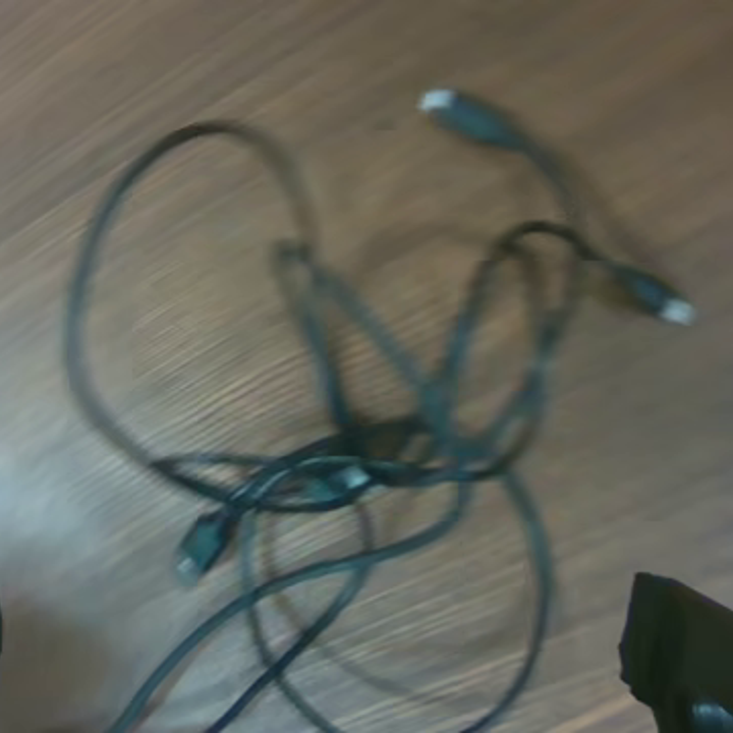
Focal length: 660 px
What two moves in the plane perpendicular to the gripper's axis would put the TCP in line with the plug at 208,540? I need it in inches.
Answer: 1.7 in to the left and 3.5 in down
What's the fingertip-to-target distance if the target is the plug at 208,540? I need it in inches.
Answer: 6.1 in
